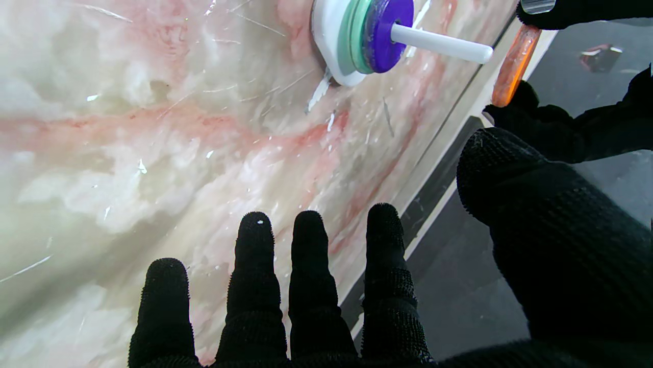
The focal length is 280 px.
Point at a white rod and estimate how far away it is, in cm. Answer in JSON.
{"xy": [441, 44], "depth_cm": 17.8}
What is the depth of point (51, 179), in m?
0.110
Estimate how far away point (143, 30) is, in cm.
11.0
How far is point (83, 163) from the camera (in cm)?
11.6
